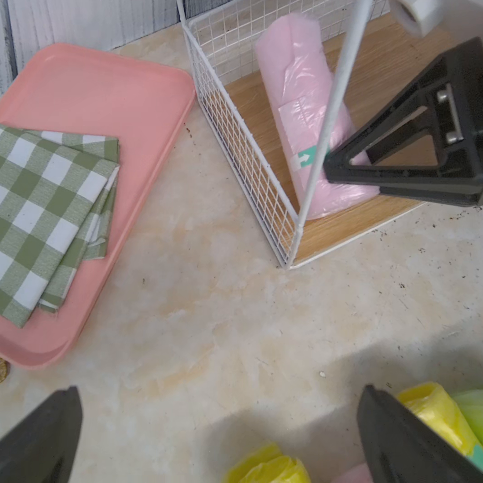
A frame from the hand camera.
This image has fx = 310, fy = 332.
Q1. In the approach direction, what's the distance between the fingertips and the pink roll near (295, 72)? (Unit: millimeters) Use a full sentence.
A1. The remaining forward travel before the fingers are even with the pink roll near (295, 72) is 171 mm.

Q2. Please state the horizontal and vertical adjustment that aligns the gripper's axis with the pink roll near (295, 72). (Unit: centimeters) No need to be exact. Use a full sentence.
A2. It's 6 cm to the right and 8 cm up in the gripper's frame.

